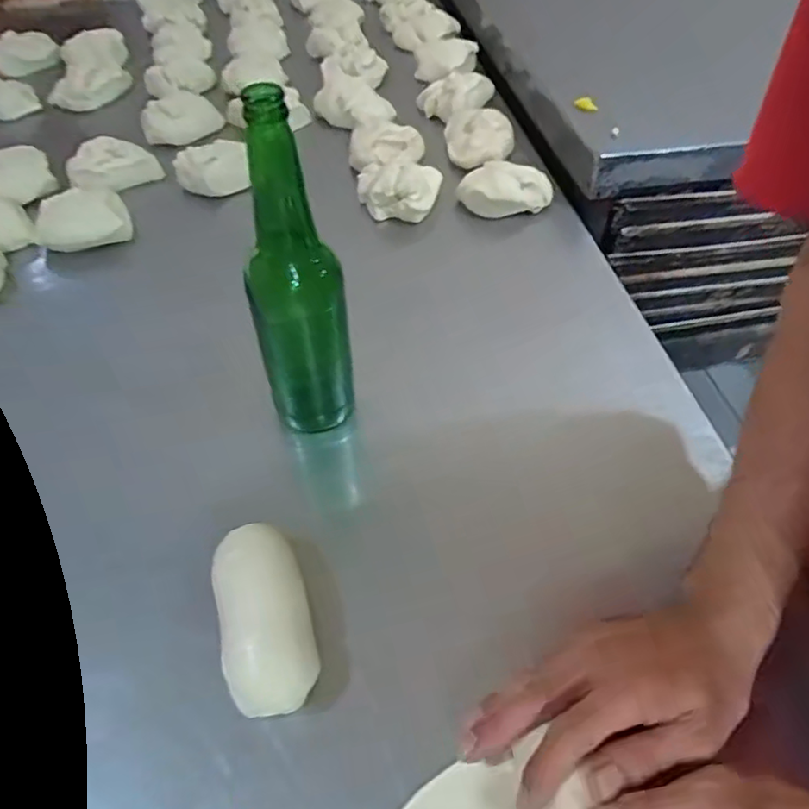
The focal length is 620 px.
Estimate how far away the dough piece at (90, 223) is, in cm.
73.7
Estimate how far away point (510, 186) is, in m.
0.76
